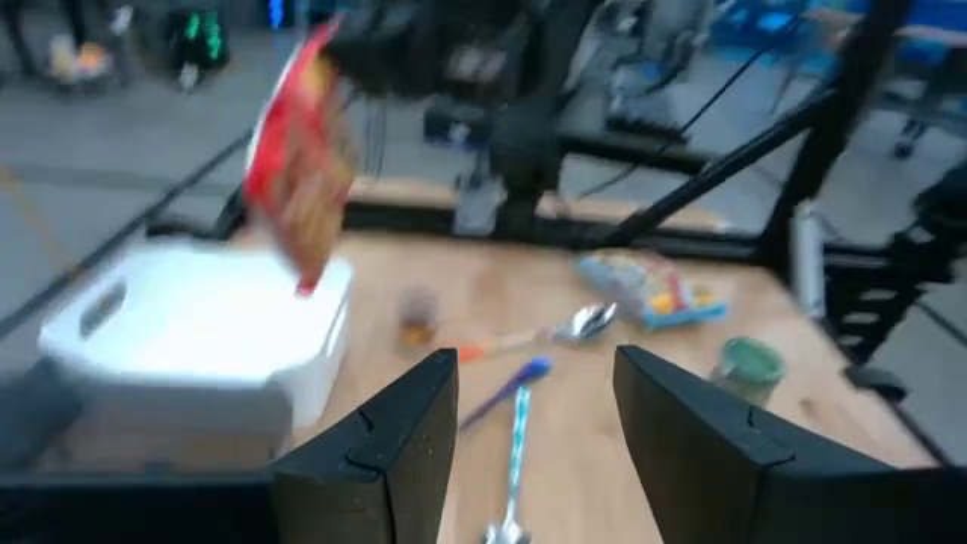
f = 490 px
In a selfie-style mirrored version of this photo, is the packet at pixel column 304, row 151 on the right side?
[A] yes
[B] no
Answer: [A]
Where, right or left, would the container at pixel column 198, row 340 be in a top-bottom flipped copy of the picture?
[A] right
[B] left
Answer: [B]
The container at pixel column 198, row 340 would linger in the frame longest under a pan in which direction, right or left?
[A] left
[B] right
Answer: [A]
